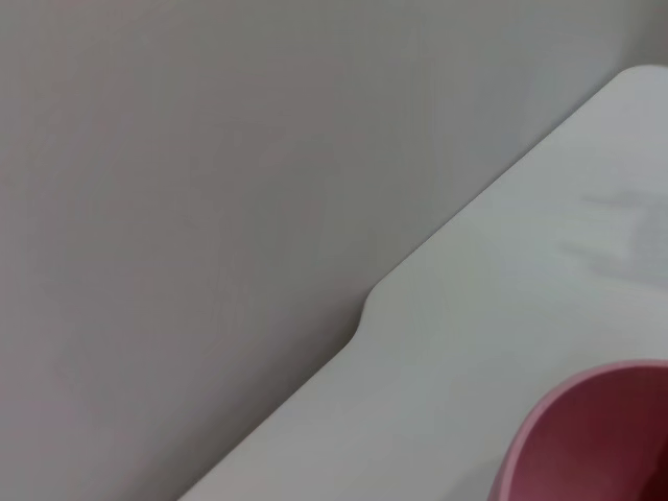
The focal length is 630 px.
pixel 346,150 vs the grey wall at 210,209 depth delta = 2.2 in
depth reading for pixel 475,206 = 21.4 in
distance the grey wall at 210,209 to pixel 475,206 = 10.4 in
